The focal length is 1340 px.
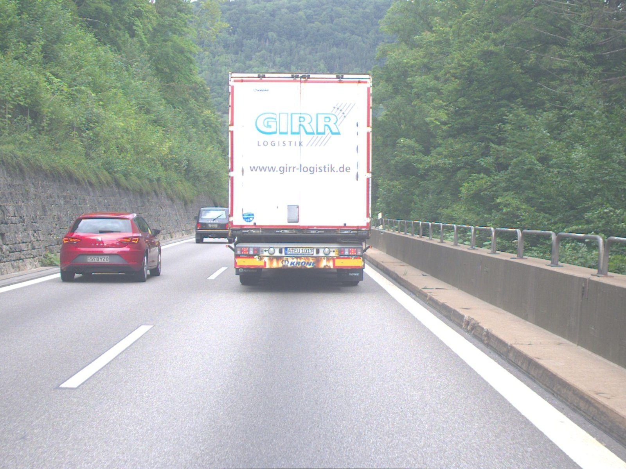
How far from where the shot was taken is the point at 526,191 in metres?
46.4

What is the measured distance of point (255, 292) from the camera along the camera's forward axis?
2393 centimetres

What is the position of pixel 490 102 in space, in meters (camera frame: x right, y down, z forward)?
(7.05, -5.21, 53.11)

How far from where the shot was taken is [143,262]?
2625 centimetres

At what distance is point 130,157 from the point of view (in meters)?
51.3

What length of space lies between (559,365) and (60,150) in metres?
28.4

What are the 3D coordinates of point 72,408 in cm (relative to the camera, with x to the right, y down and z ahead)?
(-181, 130, 1007)

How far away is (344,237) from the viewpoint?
23640 millimetres

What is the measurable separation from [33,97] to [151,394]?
27.1 meters

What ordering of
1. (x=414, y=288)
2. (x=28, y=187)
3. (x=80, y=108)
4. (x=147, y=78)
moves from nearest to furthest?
(x=414, y=288) < (x=28, y=187) < (x=80, y=108) < (x=147, y=78)

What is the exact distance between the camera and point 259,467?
780cm

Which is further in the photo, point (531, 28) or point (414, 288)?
point (531, 28)

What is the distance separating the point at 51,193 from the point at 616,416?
1093 inches

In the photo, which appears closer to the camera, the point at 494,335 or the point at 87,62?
the point at 494,335

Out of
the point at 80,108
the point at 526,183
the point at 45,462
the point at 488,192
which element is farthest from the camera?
the point at 488,192

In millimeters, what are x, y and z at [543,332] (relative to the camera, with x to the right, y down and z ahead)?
(2581, 1090, 15035)

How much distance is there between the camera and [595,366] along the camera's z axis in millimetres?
11687

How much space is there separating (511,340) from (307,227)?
31.8 feet

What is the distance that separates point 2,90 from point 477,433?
2728 centimetres

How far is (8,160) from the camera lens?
31.4 m

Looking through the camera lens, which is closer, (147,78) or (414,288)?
(414,288)

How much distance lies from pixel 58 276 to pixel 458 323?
12.6 m

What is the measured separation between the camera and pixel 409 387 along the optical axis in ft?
37.5
